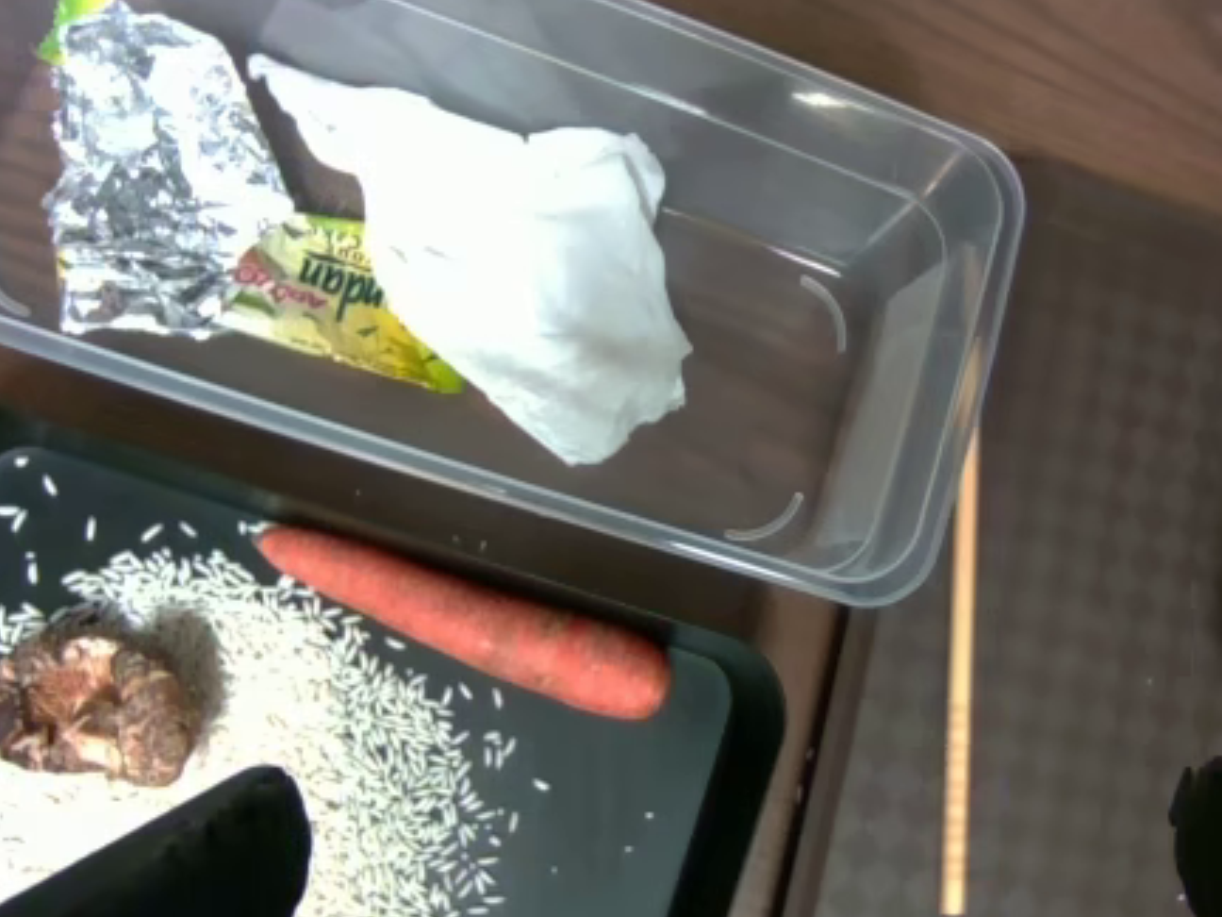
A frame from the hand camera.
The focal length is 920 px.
Query: If the arm slides the carrot to the left in the image, does that move it away from or toward the yellow-green packet at pixel (x=306, y=304)?
Result: Toward.
Query: Were the carrot swapped with the foil wrapper, would the carrot move toward the right side of the frame?
Result: No.
Query: Taking horizontal pixel position as a number rising toward the right, does the white tissue score higher than the foil wrapper?
Result: Yes.
Query: Scanning upward from the bottom edge of the image, which of the white tissue or the carrot do you hit last?
Result: The white tissue.
Query: If the white tissue and the yellow-green packet at pixel (x=306, y=304) traded places, would the yellow-green packet at pixel (x=306, y=304) then be on the right or left of the white tissue in the photo?
Result: Right.
